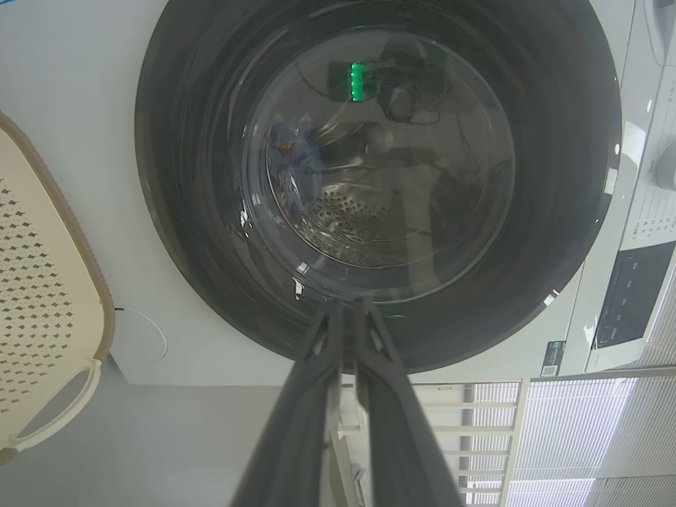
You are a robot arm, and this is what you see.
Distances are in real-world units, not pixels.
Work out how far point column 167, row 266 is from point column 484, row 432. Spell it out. one hundred eighty-eight centimetres
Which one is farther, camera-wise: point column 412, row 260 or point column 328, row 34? point column 412, row 260
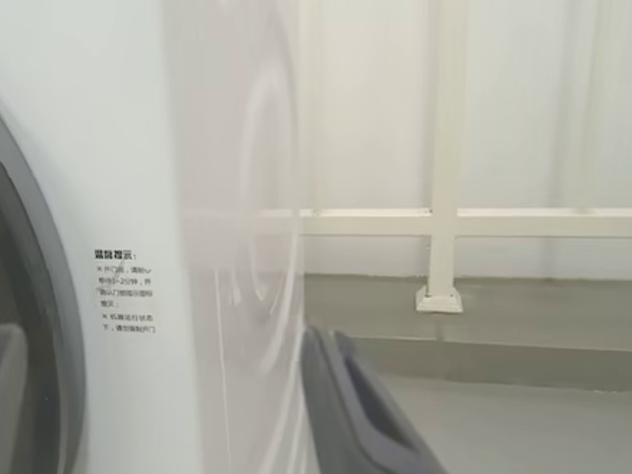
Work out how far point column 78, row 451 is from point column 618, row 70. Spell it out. one hundred twelve centimetres
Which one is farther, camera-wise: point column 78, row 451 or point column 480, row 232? point column 480, row 232
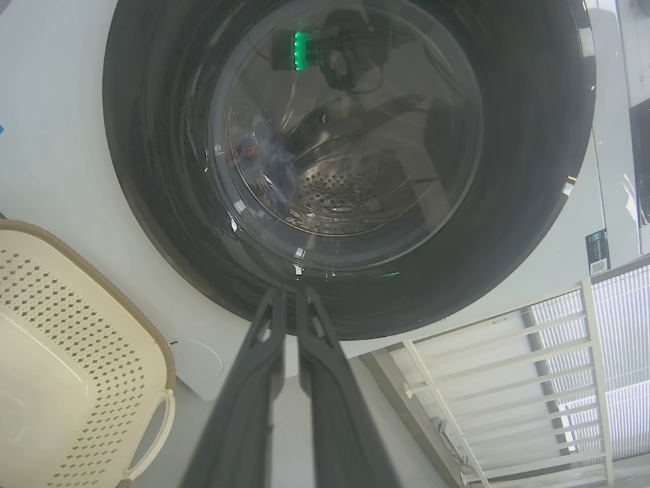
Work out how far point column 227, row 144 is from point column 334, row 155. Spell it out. thirteen centimetres
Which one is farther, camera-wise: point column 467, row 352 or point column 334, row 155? point column 467, row 352
